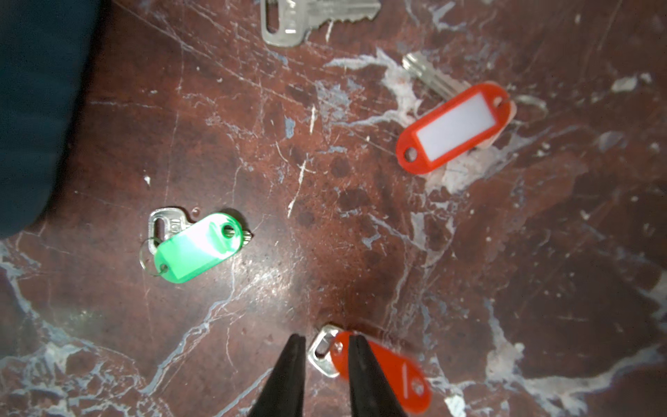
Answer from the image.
**Question:** Next: overall length of the green-tagged key near (198, 248). Answer in mm. No need to be exact. Number only.
**Answer:** 50

**Question:** What's the spatial distance between the green-tagged key near (198, 248) and the silver key near (441, 83) (mm)? No need to be exact. Number only.
**Answer:** 137

